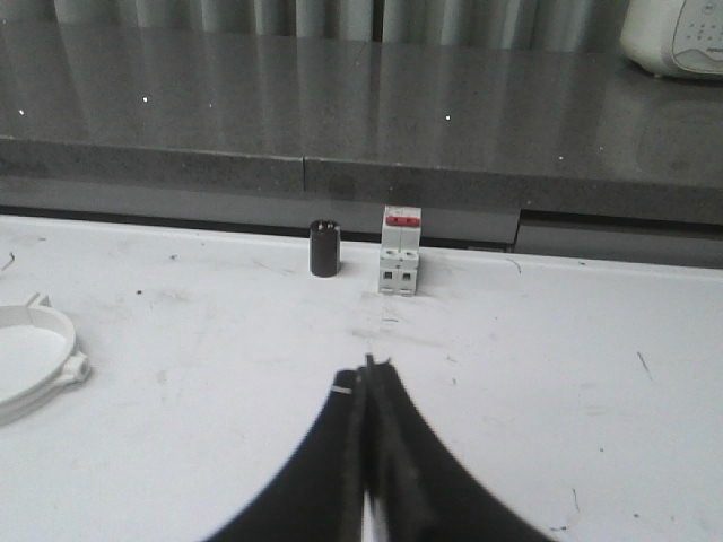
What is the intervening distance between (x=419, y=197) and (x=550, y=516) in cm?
32.1

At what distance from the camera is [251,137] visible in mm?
606

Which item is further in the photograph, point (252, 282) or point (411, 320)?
point (252, 282)

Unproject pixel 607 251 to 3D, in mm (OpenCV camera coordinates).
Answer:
(265, -7, 596)

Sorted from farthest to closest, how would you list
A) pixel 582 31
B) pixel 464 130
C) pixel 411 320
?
pixel 582 31 → pixel 464 130 → pixel 411 320

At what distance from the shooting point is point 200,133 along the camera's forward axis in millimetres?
608

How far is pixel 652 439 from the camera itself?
39.3cm

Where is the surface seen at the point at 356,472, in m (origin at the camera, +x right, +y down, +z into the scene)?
(0.000, 0.029, 0.076)

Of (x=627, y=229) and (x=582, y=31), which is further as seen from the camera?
(x=582, y=31)

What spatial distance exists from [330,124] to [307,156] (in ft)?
0.340

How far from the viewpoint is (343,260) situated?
1.896 ft

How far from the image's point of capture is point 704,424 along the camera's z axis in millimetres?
407

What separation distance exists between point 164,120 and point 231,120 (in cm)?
7.5

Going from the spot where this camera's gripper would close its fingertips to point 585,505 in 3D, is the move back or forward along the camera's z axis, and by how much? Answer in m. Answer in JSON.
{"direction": "forward", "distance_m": 0.231}

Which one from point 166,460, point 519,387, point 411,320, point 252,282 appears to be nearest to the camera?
point 166,460

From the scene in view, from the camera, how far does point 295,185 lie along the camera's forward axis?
1.885 feet

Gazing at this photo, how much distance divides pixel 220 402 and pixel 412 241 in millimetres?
218

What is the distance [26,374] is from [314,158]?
312mm

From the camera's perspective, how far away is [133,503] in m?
0.337

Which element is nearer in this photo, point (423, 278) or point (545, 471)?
point (545, 471)

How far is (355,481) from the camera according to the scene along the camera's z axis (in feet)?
0.244

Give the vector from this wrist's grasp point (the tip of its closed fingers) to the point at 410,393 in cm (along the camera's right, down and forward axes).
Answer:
(3.7, 7.1, 30.6)

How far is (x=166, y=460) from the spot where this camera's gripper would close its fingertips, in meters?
0.296

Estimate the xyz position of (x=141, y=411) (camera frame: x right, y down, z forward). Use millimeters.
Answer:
(-154, 109, 398)

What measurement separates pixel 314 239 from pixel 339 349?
11.9 cm

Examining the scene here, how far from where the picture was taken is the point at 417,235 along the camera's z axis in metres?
0.507

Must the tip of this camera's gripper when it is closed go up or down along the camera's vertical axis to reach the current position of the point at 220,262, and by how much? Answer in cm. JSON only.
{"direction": "up", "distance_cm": 2.7}
